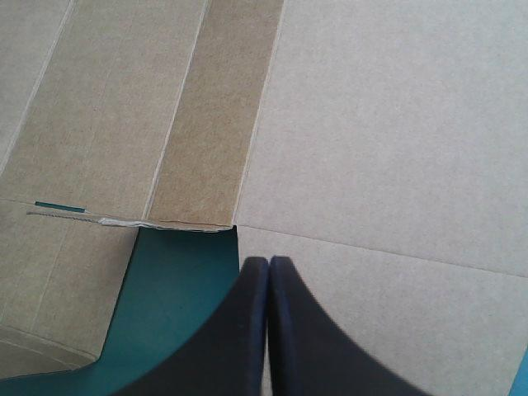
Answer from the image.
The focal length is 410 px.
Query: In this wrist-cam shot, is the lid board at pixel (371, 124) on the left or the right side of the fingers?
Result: Right
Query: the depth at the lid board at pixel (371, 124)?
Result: 28.4 cm
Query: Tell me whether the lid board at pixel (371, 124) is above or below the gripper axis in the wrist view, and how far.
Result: Up: 0.8 cm
